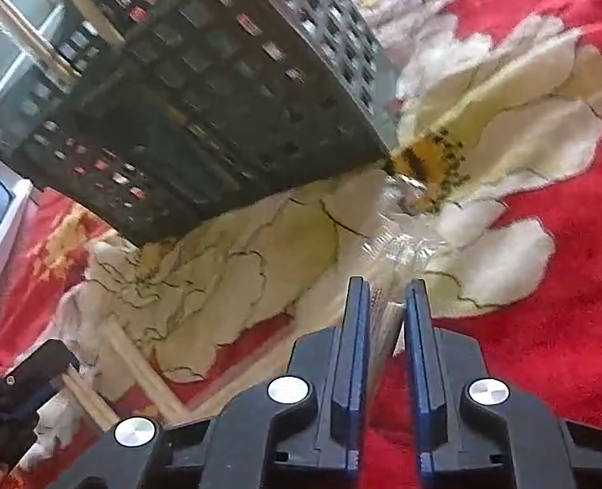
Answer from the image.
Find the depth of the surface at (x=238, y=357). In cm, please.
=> 19.9 cm.
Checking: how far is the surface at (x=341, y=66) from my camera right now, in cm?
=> I'd estimate 17.7 cm.
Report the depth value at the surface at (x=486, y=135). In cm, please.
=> Around 16.5 cm.
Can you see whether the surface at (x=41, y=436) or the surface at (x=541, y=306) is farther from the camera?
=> The surface at (x=41, y=436) sits farther back.
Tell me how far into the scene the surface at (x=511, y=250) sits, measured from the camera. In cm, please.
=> Somewhere near 14.2 cm.
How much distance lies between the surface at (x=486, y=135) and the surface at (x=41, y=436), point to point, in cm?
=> About 31.8 cm.
